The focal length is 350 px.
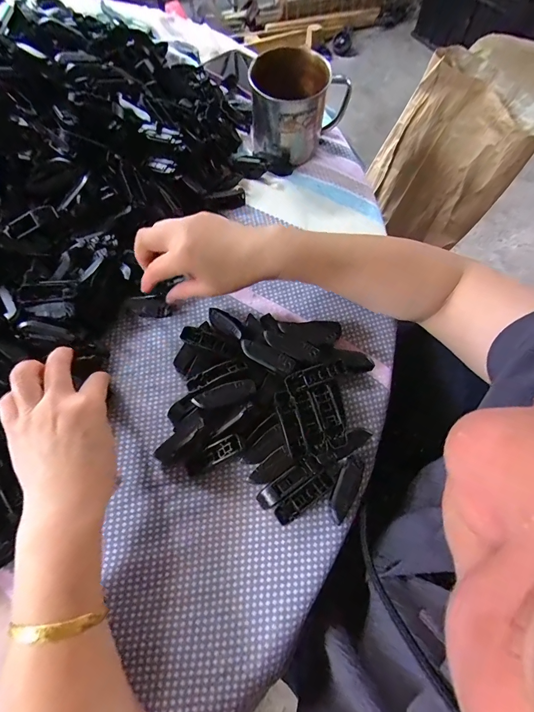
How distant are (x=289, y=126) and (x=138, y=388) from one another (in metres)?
0.344

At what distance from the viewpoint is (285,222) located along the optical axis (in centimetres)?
41.9

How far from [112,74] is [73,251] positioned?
0.706 ft

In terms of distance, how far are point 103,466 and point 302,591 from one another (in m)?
0.180

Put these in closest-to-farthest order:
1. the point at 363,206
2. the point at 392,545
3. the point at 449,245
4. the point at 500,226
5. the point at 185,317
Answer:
the point at 392,545, the point at 185,317, the point at 363,206, the point at 449,245, the point at 500,226

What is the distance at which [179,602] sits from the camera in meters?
0.266

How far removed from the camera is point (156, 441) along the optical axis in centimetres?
31.4

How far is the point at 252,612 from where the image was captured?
0.265m

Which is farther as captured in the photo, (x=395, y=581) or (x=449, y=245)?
(x=449, y=245)

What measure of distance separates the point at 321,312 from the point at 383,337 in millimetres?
69

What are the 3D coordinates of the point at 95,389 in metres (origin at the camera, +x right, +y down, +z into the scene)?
(-0.136, 0.027, 0.274)

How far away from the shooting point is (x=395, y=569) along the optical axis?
0.282 m

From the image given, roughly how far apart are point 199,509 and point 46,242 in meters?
0.286

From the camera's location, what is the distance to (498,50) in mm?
1413

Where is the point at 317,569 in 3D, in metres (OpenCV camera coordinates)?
(0.040, 0.171, 0.276)

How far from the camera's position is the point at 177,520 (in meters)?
0.289

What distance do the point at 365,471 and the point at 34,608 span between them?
25.3 centimetres

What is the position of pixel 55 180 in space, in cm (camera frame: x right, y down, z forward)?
(-20.4, -17.0, 33.4)

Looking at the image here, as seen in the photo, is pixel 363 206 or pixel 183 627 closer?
pixel 183 627

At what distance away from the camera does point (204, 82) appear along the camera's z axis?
18.33 inches

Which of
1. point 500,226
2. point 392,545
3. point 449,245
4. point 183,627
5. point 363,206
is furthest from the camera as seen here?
point 500,226

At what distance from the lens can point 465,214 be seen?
3.078 feet

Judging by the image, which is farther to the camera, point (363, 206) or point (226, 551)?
point (363, 206)
